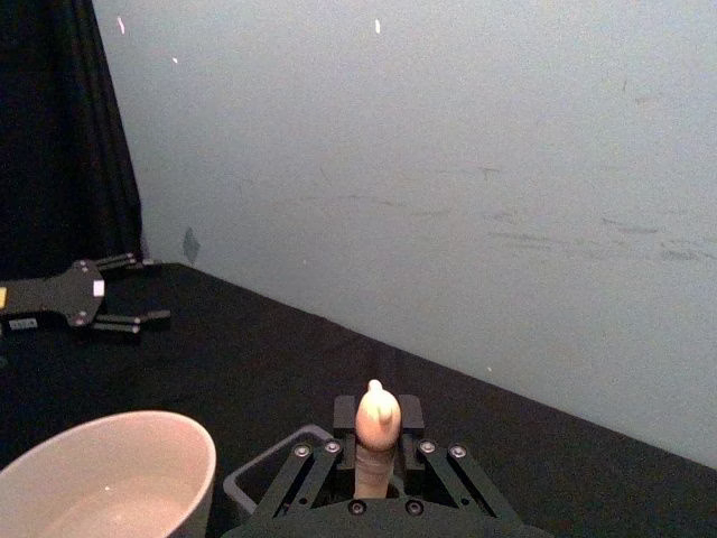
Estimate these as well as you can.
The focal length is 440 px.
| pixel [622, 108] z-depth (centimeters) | 32.7 |
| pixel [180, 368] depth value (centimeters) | 51.4 |
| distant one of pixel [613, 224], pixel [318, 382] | pixel [318, 382] |
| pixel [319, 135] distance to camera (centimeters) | 54.5 |
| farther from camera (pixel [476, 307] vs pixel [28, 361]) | pixel [28, 361] |
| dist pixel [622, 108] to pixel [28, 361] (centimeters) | 68.6 |
